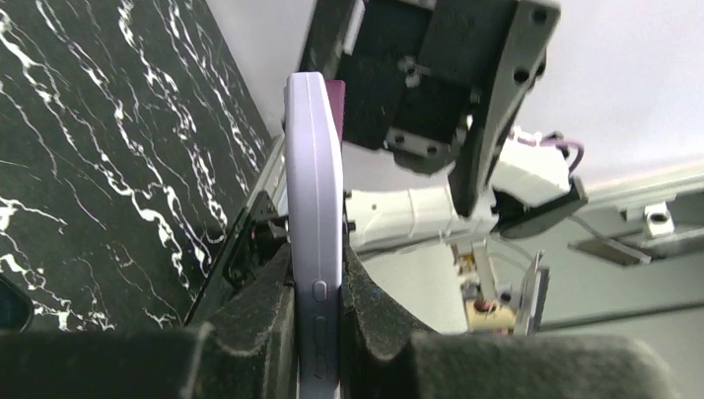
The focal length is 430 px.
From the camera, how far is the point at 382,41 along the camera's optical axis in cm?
24.3

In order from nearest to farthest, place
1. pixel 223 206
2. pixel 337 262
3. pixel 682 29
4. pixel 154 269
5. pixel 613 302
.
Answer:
pixel 337 262 → pixel 154 269 → pixel 223 206 → pixel 682 29 → pixel 613 302

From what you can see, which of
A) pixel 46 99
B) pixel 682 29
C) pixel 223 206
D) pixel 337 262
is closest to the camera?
pixel 337 262

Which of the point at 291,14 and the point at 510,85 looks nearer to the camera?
the point at 510,85

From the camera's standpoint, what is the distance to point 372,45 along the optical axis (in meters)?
0.244

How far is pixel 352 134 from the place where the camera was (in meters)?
0.252

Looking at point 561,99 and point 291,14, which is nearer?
point 291,14

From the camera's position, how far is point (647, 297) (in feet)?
10.813

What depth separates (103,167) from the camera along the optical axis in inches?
14.55

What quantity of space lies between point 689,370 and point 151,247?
368.2 cm

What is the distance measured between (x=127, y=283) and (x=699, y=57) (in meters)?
0.887

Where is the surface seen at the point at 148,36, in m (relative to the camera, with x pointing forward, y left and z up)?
(0.484, 0.240, 0.192)

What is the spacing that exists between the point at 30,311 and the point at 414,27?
0.987 feet

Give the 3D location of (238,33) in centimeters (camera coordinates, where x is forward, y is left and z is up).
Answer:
(71.5, 19.5, 28.4)

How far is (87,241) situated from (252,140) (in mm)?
393

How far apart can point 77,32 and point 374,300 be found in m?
0.425

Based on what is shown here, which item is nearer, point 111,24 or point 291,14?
point 111,24

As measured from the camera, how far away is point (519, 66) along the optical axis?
211 millimetres

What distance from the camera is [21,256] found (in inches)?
10.92

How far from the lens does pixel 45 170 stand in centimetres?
31.2

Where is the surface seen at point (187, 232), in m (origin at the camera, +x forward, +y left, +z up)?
(0.470, 0.185, -0.037)

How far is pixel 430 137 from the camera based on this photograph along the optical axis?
0.257 m
